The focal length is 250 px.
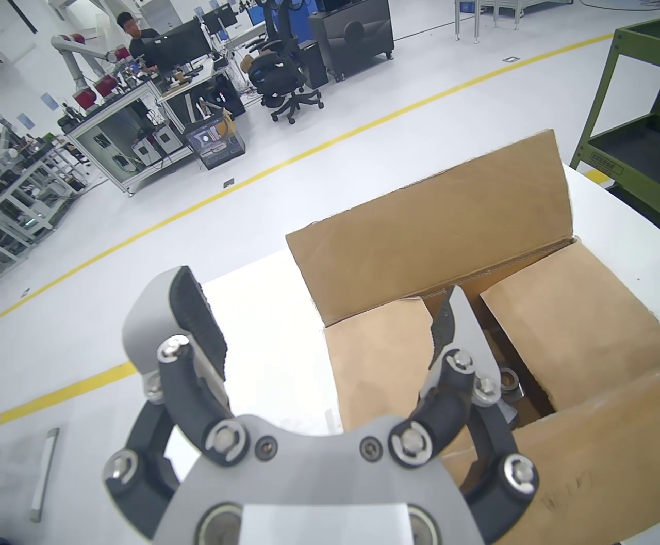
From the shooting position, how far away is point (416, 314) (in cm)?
26.9

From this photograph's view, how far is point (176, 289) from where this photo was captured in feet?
0.296

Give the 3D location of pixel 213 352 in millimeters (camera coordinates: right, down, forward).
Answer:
(-43, 31, 98)

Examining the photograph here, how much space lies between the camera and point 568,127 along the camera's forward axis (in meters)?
1.394

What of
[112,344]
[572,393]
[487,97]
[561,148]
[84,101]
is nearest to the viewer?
[572,393]

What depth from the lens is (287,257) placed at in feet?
2.057

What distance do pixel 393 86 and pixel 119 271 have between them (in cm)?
311.1

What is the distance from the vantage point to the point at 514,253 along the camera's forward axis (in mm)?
277

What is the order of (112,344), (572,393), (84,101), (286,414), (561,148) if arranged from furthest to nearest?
(84,101) → (112,344) → (561,148) → (286,414) → (572,393)

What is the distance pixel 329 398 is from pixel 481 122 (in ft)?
6.950

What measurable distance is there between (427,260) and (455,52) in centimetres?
352.1

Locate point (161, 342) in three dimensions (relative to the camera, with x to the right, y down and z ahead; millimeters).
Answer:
(-57, 24, 85)

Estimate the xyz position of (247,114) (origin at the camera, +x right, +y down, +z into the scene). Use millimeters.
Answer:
(-1006, -2187, 3288)

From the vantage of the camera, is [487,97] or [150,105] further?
[150,105]

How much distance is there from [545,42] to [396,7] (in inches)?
137.26

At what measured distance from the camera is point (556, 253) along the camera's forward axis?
0.839ft

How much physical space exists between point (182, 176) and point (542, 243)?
3.278 m

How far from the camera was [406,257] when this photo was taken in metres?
0.282

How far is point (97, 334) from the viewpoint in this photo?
1661mm

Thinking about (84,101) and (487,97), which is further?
(84,101)

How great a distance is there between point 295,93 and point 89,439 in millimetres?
3438

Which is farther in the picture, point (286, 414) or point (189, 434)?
point (286, 414)

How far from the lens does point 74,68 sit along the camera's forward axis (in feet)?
7.327
